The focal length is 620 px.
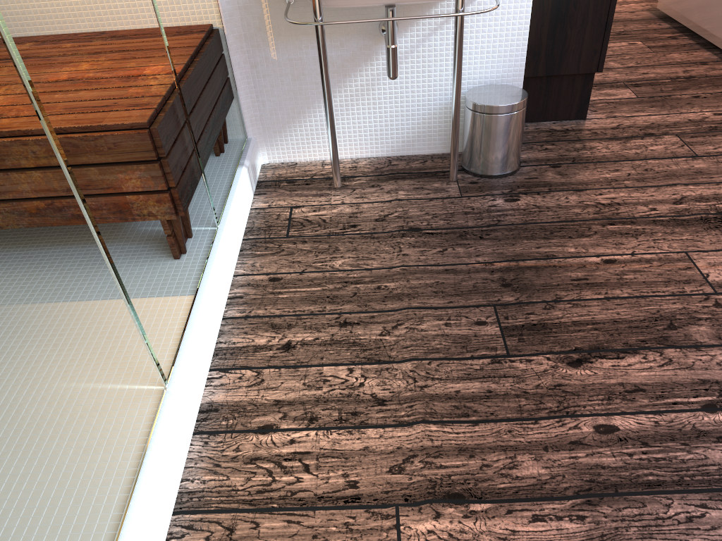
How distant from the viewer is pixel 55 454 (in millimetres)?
892

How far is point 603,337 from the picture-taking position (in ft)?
5.22

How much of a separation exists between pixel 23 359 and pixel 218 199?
1.14 meters

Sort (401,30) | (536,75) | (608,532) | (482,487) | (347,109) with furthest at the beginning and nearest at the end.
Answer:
(536,75)
(347,109)
(401,30)
(482,487)
(608,532)

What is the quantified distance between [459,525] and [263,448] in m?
0.45

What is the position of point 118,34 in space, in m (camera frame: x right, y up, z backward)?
(-0.48, 0.51, -1.23)

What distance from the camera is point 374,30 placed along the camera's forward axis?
2.19 metres

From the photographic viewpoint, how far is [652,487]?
1.25 meters

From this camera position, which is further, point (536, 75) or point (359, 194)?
point (536, 75)

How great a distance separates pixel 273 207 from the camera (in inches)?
87.9

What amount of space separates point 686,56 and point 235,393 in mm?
3039

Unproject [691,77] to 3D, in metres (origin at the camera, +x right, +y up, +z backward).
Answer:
(1.59, 1.05, -3.01)

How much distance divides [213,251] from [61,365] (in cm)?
90

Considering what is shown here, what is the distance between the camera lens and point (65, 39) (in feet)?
3.30

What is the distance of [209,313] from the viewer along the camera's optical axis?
1.61 m

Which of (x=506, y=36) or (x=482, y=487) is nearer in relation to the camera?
(x=482, y=487)

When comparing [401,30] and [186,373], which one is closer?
[186,373]

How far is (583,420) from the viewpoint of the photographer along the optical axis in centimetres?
139

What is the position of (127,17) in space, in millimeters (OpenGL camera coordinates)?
(-479, 569, -1280)

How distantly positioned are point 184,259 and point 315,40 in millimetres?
1100

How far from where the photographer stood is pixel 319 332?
5.50 feet

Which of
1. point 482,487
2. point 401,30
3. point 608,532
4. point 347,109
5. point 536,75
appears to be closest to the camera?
point 608,532

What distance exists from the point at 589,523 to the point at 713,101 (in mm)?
2312
